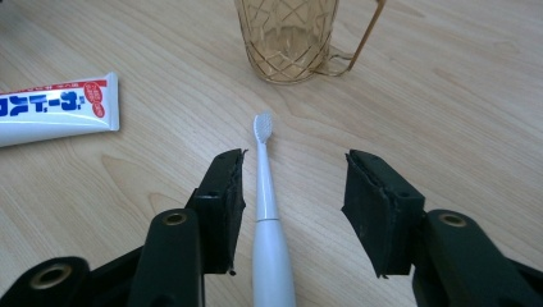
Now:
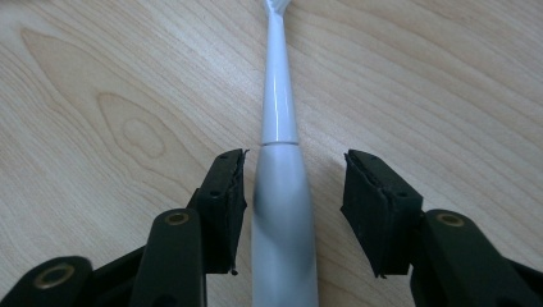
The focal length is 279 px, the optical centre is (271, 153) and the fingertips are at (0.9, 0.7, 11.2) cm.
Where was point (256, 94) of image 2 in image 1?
[251, 189]
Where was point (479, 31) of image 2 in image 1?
[383, 145]
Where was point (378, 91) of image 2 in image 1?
[327, 183]
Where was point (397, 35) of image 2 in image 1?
[335, 149]
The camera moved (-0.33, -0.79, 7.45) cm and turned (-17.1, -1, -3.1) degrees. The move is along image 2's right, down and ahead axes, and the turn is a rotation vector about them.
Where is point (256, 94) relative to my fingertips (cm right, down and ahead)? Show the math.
Match in image 1: (251, 189)
Lens distortion: small, but the parallax is too slight for a reliable depth
Estimated depth: about 12.9 cm
Right of the camera = (x - centre x) * depth / focal length = (256 - 271) * 12.9 / 279 = -0.7 cm
Down from the camera = (y - centre y) * depth / focal length = (94 - 153) * 12.9 / 279 = -2.7 cm
From the fingertips = (right, down, depth) - fingertips = (-0.7, -2.7, 12.9) - (0.9, 0.7, 11.2) = (-1.6, -3.4, 1.7) cm
Between the fingers? no
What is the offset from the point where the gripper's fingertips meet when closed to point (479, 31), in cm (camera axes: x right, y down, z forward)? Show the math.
Match in image 1: (383, 145)
Lens distortion: small
With the camera's turn undone = (383, 145) rotated by (17.1, 1, 3.1) degrees = (397, 65)
Shift in x = 397 - 479 = -82 px
Pixels from centre = 397 - 271 = 126 px
Depth = (focal length * move right - pixels from centre * move ahead) / shift = (279 * (-0.33) - 126 * 7.45) / (-82) = (-92.07 - 938.7) / (-82) = -1030.77 / (-82) = 12.6 cm
Right of the camera = (x - centre x) * depth / focal length = (479 - 271) * 12.6 / 279 = 9.4 cm
Down from the camera = (y - centre y) * depth / focal length = (31 - 153) * 12.6 / 279 = -5.5 cm
From the fingertips = (right, down, depth) - fingertips = (9.4, -5.5, 12.6) - (0.9, 0.7, 11.2) = (8.5, -6.2, 1.4) cm
Between the fingers? no
